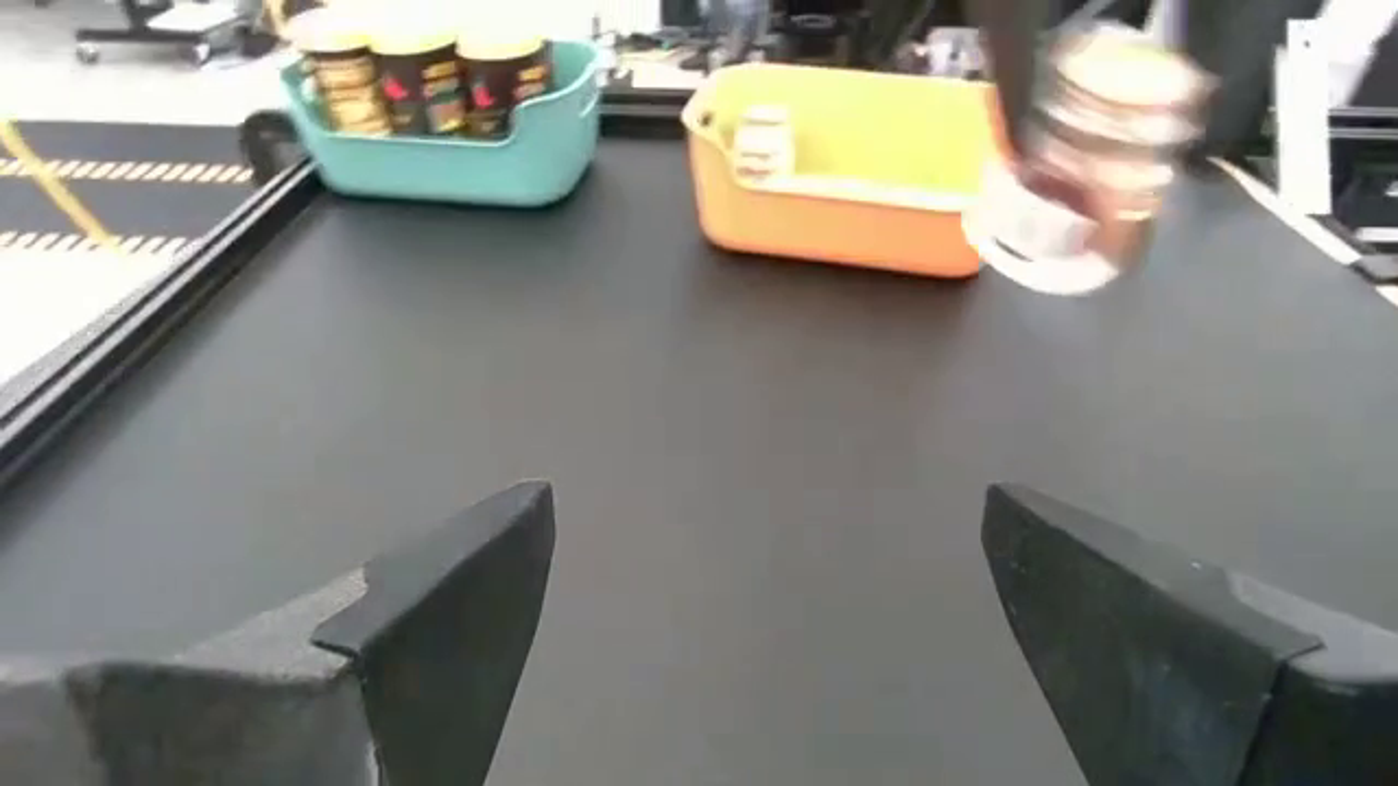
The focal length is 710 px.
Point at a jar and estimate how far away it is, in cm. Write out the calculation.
Position in the image: (1064, 208)
Opposite edges: (1025, 129), (1161, 198)
Size in the image = √((1161 − 1025)² + (198 − 129)²) = 153 px
Physical size ≈ 3.9 cm
Distance from the camera = focal length × physical size ÷ size in the image = 710 × 3.9 ÷ 153 = 18.1 cm
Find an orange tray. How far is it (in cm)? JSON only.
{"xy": [896, 132], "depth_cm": 50.4}
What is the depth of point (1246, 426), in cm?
34.3
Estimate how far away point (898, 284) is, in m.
0.435
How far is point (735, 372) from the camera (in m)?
0.366
